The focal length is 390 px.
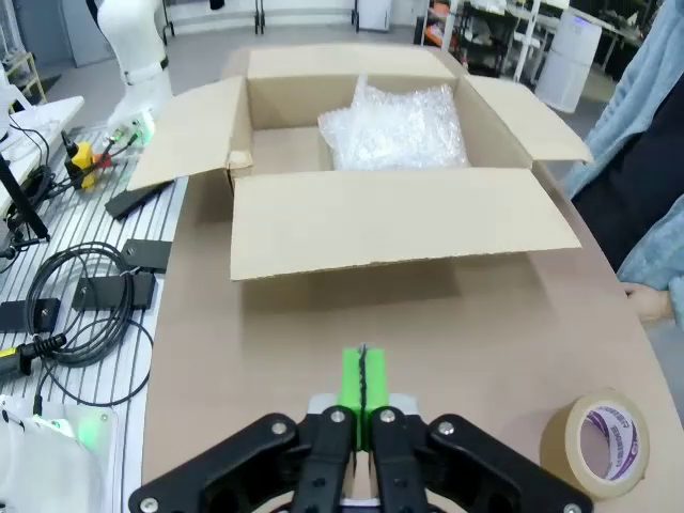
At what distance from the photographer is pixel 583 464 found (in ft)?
0.818

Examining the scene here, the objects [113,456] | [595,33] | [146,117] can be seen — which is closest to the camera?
[113,456]

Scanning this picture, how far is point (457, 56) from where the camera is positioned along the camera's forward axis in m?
2.684

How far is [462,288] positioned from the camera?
0.424 meters

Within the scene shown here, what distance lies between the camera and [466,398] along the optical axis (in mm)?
341

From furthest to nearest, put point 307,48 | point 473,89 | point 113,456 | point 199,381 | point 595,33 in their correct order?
point 595,33
point 307,48
point 473,89
point 113,456
point 199,381

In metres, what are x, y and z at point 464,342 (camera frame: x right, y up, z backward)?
(0.128, -0.081, -0.379)

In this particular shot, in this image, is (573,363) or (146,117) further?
(146,117)

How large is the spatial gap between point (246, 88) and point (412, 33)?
12.562 ft

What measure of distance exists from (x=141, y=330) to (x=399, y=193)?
0.428 meters

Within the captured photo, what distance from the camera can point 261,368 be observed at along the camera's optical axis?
1.149 ft

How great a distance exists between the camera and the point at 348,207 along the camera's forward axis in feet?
1.141

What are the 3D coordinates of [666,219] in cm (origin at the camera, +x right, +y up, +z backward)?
(52.9, 7.5, -45.6)

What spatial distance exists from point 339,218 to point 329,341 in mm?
123

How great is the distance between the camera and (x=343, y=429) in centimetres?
9.9

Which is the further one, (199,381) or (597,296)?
(597,296)

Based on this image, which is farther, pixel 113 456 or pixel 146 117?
pixel 146 117

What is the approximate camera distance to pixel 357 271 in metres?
0.430

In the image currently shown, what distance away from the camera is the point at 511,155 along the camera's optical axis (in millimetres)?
455

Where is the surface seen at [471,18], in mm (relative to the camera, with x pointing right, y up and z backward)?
(1004, 1910, -2397)

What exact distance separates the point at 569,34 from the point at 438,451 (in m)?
3.256

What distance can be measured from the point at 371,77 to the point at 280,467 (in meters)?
0.580

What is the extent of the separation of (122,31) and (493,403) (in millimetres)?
834
